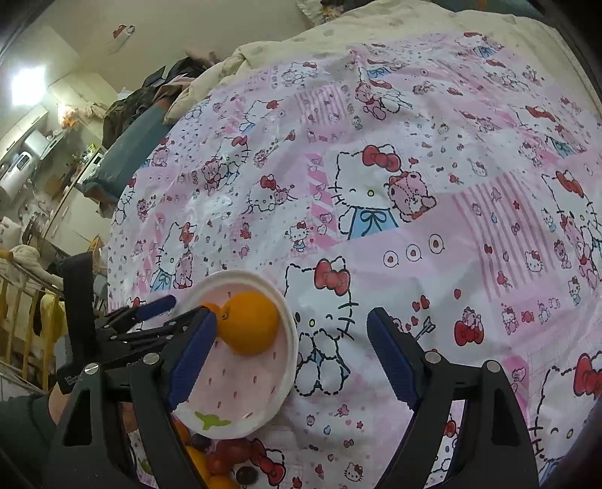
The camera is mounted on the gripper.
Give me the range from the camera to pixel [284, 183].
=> 31.9 cm
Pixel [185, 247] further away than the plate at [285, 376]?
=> yes
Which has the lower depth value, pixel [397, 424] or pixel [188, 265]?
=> pixel [397, 424]
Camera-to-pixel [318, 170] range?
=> 30.6 cm
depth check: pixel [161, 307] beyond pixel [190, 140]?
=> no
